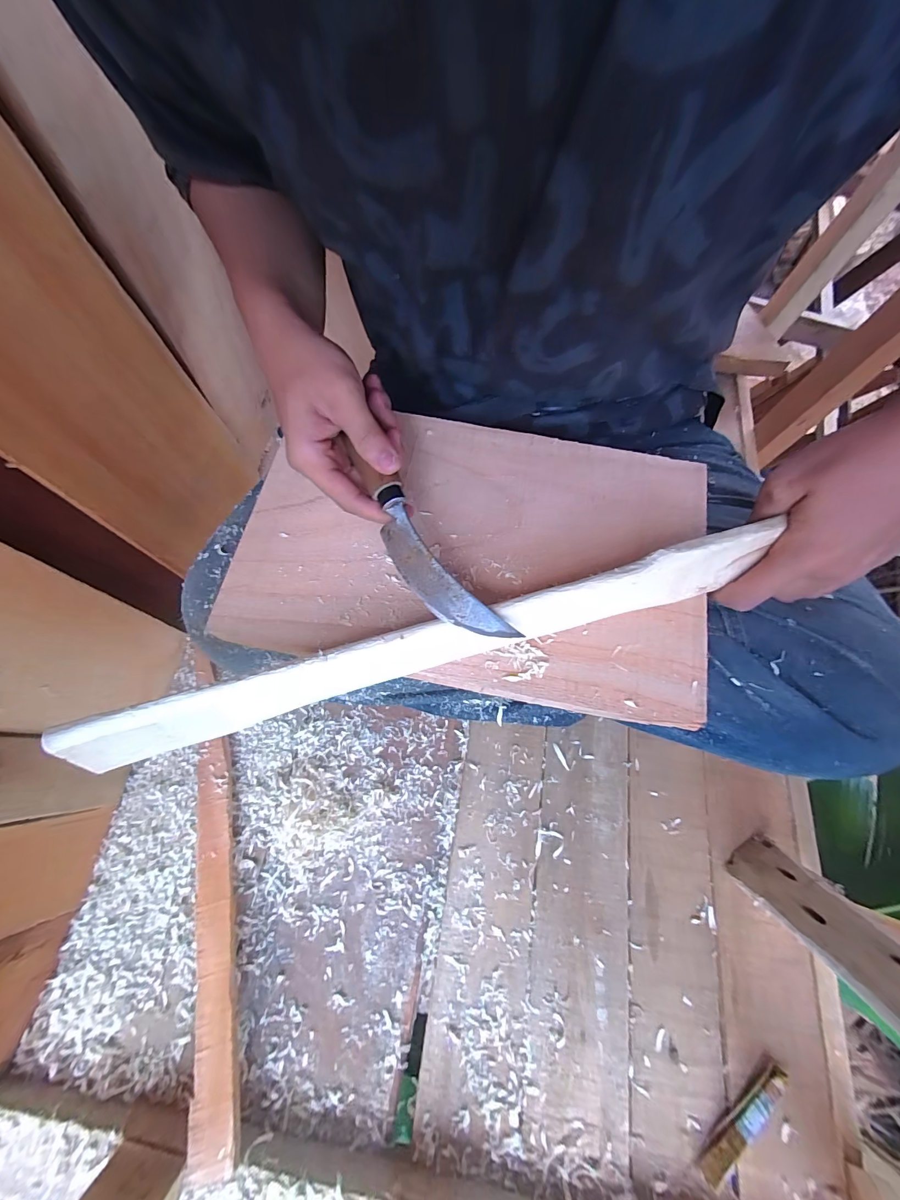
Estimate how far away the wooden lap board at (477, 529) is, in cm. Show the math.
Opposite edges: (248, 519), (706, 601)
Physical span ≈ 33.4 cm
Span in the image = √((706 − 248)² + (601 − 519)²) = 465 px
Focal length ≈ 410 px
Distance from the camera = focal length × physical span / span in the image = 410 × 33.4 / 465 = 29.4 cm
